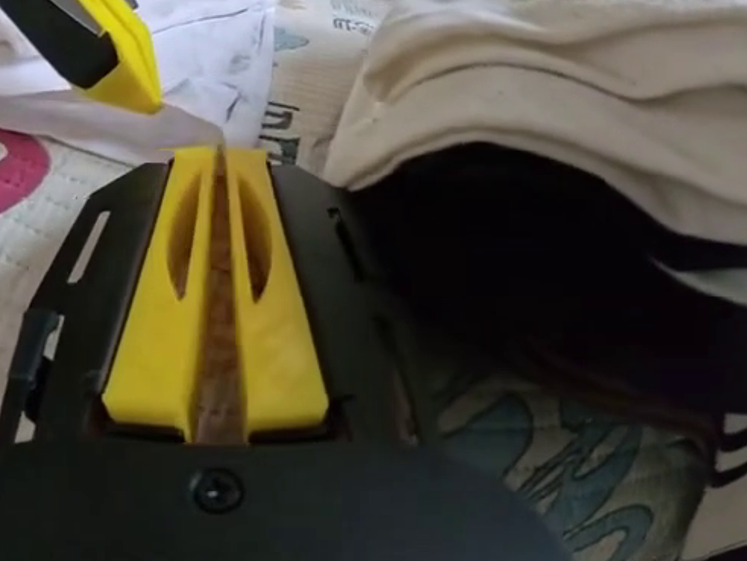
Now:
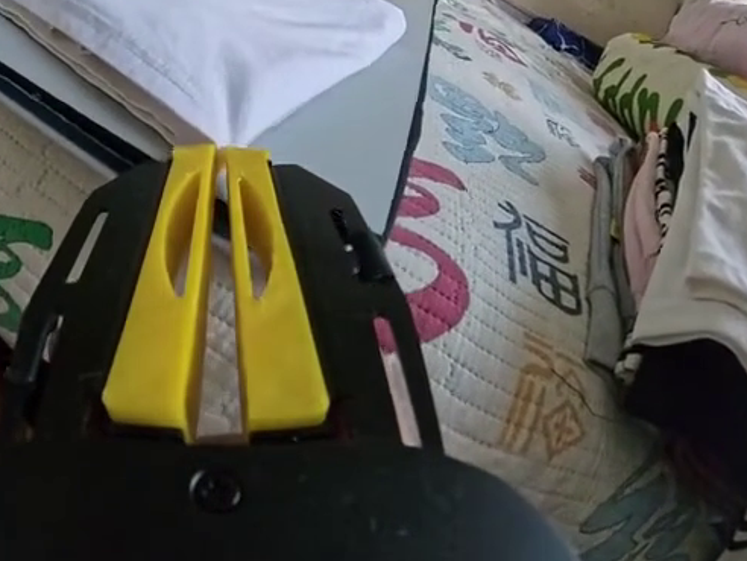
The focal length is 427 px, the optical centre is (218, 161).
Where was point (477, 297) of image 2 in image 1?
[42, 178]
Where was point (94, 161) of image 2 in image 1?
out of view
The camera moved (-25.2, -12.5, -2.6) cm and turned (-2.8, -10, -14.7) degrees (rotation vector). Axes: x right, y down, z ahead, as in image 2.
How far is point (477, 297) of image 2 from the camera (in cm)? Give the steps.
Same point in image 1: (42, 178)
Lens distortion: too large to triangulate
Depth ≈ 27.9 cm
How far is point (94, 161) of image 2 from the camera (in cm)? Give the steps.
Same point in image 1: out of view, so can't triangulate
Depth ≈ 27.0 cm
